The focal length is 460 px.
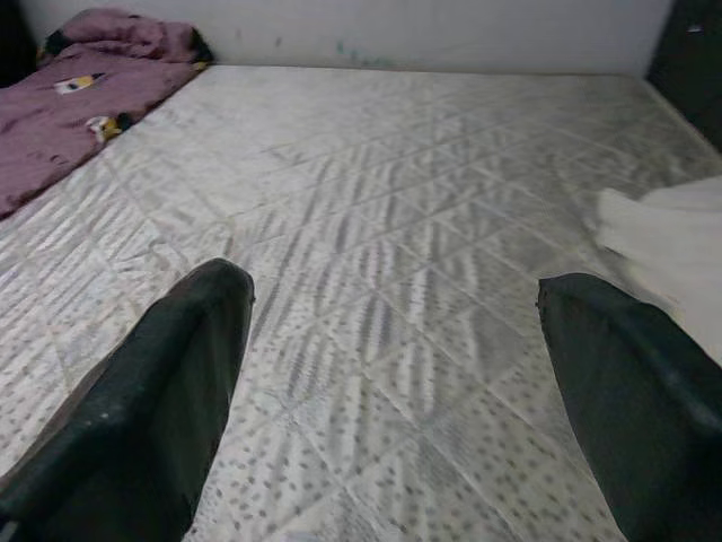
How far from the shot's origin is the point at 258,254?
2.294ft

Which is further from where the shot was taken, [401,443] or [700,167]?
[700,167]

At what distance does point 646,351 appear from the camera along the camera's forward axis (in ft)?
0.224

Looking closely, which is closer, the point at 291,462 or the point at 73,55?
the point at 291,462

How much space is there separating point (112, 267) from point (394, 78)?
905 millimetres

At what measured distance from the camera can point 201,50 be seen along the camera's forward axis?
4.333ft

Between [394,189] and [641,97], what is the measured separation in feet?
2.411

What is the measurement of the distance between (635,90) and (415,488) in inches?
45.38

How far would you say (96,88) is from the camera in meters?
1.167

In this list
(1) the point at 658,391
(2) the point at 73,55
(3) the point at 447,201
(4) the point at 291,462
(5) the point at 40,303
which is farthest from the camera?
(2) the point at 73,55

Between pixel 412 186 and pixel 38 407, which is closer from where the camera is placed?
pixel 38 407

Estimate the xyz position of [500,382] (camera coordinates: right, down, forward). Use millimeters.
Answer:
(159, 131, 523)

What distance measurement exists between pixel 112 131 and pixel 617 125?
44.02 inches

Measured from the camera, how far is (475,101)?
1.133m

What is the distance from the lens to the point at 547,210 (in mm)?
780

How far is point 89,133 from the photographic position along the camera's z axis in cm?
98.8

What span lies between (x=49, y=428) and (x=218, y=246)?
0.685 m

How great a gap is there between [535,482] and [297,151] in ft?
2.419

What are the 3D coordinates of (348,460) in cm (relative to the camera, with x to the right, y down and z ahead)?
(-1.2, 19.0, 45.4)

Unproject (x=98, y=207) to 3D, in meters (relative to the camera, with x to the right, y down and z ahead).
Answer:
(-0.462, -0.106, 0.813)

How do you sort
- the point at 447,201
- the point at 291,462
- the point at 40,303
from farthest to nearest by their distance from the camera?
the point at 447,201 → the point at 40,303 → the point at 291,462

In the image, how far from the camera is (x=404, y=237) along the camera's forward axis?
0.726 m

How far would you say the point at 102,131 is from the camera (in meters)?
1.000
